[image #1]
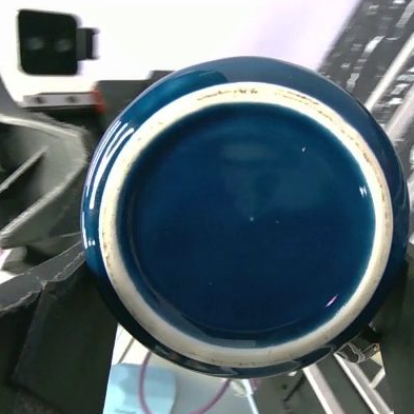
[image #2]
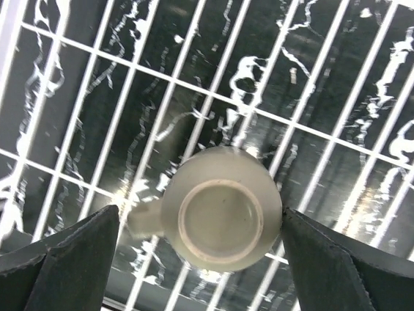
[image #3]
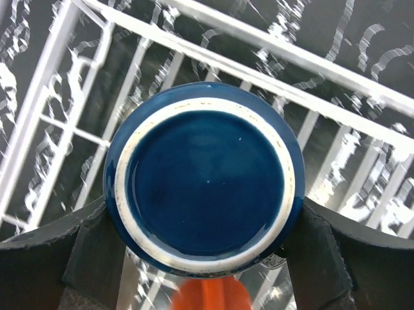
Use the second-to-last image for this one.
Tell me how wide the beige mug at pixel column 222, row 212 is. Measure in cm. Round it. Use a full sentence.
The true width of the beige mug at pixel column 222, row 212 is 6 cm.

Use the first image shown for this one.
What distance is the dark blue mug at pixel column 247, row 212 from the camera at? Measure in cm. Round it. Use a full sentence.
The camera sees the dark blue mug at pixel column 247, row 212 at a depth of 10 cm.

